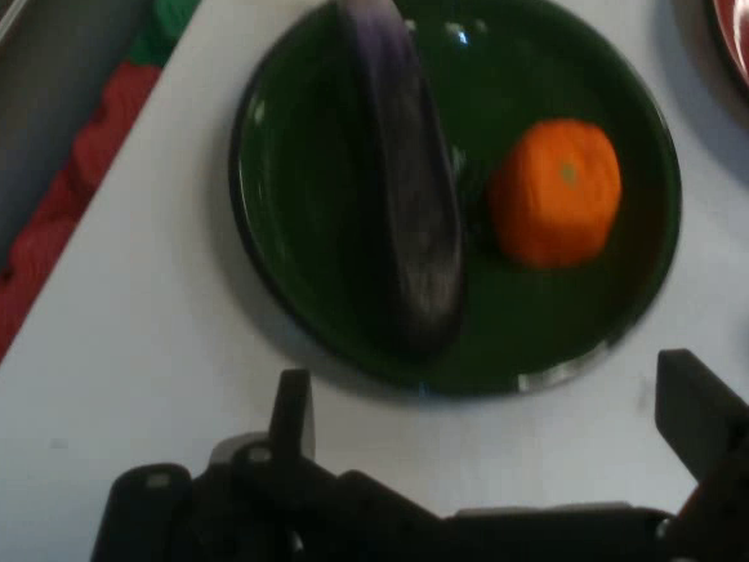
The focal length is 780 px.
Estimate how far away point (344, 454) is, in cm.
36.2
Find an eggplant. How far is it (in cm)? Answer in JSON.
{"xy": [404, 163], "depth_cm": 36.8}
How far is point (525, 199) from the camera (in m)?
0.372
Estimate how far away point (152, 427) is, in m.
0.358
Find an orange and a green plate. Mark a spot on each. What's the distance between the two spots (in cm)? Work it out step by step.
Orange: pixel (554, 191), depth ≈ 36.9 cm
Green plate: pixel (311, 175), depth ≈ 40.3 cm
Gap across the image ≈ 11.7 cm
Depth gap = 40.3 - 36.9 = 3.4 cm
Distance = √(gap across the image² + depth gap²) = √(11.7² + 3.4²) = 12.2 cm
